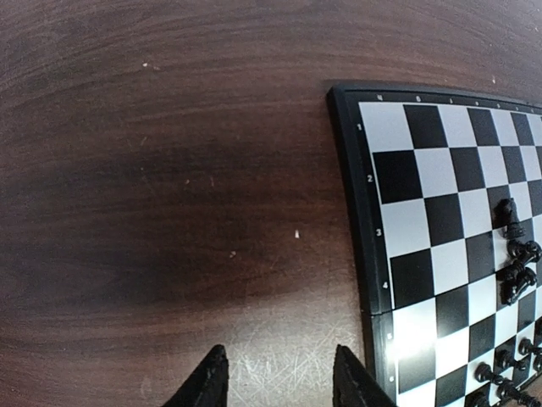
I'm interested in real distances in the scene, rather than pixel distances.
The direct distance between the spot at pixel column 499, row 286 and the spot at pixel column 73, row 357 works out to 31.1cm.
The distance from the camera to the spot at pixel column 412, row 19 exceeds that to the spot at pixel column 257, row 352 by 3.9cm.
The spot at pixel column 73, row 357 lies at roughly 14.1cm from the camera.
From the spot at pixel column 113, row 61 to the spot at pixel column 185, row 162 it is 9.9cm.
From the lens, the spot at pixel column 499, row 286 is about 16.9cm away.
